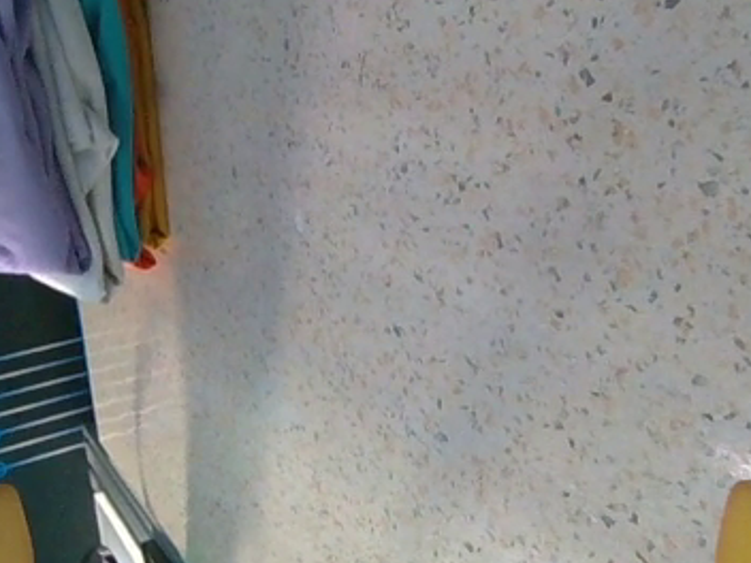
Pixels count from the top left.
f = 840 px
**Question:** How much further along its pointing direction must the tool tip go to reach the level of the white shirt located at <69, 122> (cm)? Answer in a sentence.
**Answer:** Along the tool axis, the white shirt located at <69, 122> sits beyond the tool tip by 33.7 centimeters.

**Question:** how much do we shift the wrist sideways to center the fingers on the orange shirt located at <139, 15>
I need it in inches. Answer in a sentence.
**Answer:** The TCP must translate sideways to align with the orange shirt located at <139, 15>, by 4.8 inches to the left.

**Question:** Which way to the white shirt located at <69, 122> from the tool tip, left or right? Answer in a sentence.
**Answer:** In this image, the white shirt located at <69, 122> sits on the gripper's left.

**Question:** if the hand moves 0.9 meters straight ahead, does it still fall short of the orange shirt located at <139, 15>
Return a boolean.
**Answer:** False

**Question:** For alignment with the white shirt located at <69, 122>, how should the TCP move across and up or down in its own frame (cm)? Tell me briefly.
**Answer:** Move 15.2 centimeters to the left and 7.5 centimeters down.

